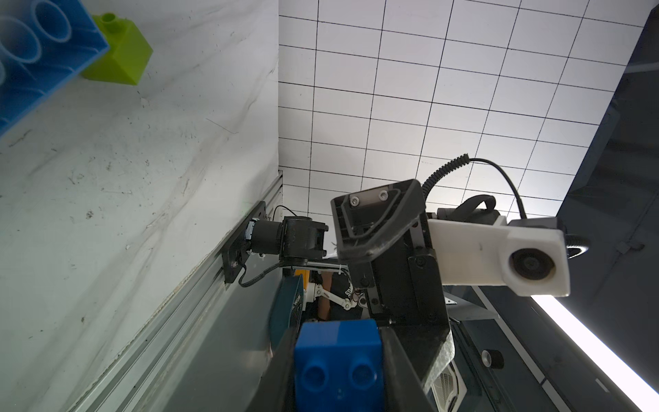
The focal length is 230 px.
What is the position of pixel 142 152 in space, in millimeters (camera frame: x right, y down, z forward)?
(-172, -44, 200)

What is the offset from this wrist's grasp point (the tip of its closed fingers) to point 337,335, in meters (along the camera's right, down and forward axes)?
(-0.002, -0.003, -0.004)

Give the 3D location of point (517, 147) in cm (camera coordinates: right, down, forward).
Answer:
(54.7, -17.3, 72.2)

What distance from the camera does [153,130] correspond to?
0.692ft

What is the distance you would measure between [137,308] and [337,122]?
0.60 meters

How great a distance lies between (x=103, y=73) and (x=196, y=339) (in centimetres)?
29.9

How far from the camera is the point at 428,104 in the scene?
0.67 meters

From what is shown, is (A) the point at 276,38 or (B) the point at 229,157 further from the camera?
(A) the point at 276,38

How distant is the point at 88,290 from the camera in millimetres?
163

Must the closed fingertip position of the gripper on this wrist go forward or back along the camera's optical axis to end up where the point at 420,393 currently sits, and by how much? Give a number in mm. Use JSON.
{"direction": "back", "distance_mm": 32}

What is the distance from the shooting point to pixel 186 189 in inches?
10.56

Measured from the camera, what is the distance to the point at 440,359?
0.495ft

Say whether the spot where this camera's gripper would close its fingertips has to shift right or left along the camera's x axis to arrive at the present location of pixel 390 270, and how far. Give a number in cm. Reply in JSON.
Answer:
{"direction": "right", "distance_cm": 3.8}

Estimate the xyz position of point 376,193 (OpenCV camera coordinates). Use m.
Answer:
(0.026, -0.009, 0.167)

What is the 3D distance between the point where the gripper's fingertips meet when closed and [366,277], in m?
0.09

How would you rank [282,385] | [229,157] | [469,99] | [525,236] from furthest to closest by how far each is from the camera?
1. [469,99]
2. [229,157]
3. [525,236]
4. [282,385]

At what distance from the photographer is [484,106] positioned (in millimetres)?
679

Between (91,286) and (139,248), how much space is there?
1.75 inches

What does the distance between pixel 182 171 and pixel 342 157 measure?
51.2 cm

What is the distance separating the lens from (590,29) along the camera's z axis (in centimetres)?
61.6

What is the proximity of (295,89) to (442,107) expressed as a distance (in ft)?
1.41

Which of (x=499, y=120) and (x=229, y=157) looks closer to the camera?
(x=229, y=157)

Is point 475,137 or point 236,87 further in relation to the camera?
point 475,137

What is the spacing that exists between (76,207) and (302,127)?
0.58 metres

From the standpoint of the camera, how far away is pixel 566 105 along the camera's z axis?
0.68 meters

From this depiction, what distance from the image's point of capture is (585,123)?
702 mm

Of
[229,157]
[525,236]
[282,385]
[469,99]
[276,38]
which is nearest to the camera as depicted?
[282,385]
